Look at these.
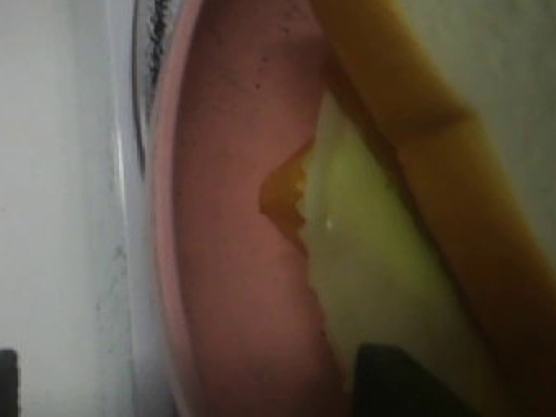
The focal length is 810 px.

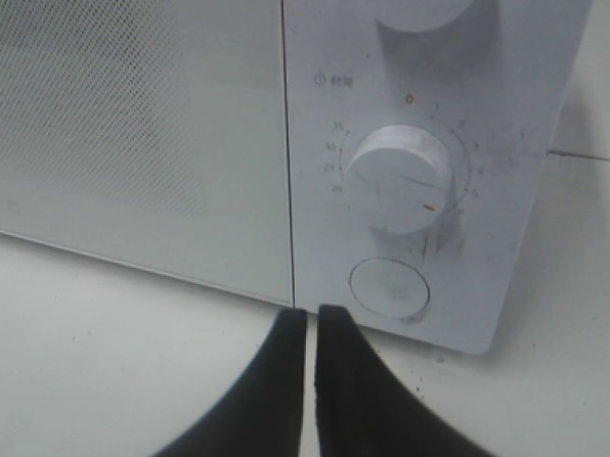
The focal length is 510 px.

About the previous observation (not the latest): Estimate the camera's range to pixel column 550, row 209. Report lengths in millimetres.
137
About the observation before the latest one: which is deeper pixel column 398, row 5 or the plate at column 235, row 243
plate at column 235, row 243
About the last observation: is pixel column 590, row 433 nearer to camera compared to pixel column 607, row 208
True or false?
True
